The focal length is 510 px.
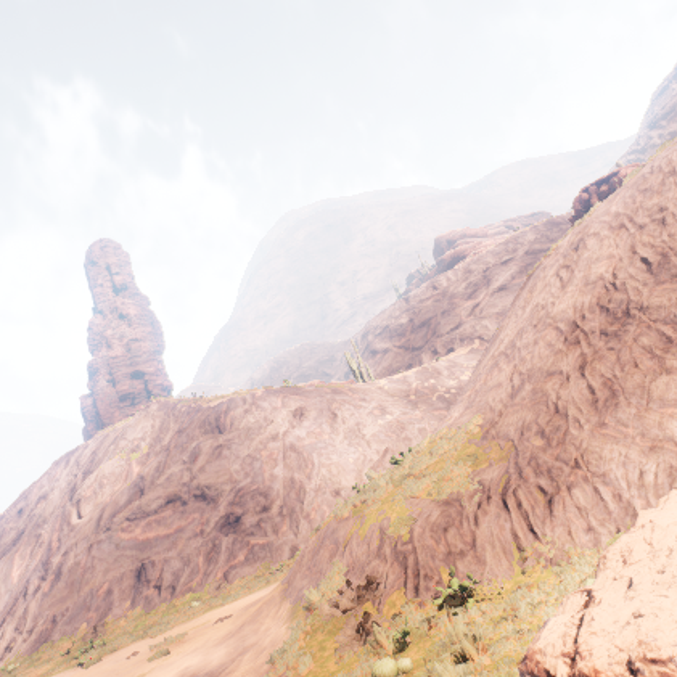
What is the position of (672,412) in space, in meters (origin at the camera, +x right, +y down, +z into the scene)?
(6.07, 1.33, 9.30)

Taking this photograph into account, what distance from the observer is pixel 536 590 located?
8.26 m

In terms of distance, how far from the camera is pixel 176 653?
1449 centimetres

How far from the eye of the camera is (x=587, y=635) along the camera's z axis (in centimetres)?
308

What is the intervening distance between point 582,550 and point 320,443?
2134 centimetres

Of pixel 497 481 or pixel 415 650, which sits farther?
pixel 497 481

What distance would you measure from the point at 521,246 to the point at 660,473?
48.7m

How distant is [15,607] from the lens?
93.0 feet

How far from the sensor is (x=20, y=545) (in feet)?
131

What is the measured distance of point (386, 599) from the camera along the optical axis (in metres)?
10.1

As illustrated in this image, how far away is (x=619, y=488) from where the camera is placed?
9188 mm

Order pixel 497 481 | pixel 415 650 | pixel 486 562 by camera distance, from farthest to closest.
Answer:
pixel 497 481 > pixel 486 562 > pixel 415 650

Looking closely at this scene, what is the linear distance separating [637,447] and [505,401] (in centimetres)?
462

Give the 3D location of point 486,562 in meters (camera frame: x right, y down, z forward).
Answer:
(2.82, 4.25, 9.97)

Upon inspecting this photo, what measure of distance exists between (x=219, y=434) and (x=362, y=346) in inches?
1546

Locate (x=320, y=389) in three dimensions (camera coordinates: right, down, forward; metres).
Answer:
(-1.25, 3.62, 36.95)

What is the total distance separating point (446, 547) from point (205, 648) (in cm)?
746

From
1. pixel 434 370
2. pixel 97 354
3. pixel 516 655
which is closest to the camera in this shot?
pixel 516 655

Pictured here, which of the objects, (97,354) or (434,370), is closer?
(434,370)

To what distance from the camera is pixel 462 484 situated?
38.1 feet

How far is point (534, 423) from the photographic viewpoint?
38.4 feet

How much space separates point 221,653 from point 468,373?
3098cm

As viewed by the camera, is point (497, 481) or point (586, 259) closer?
point (497, 481)
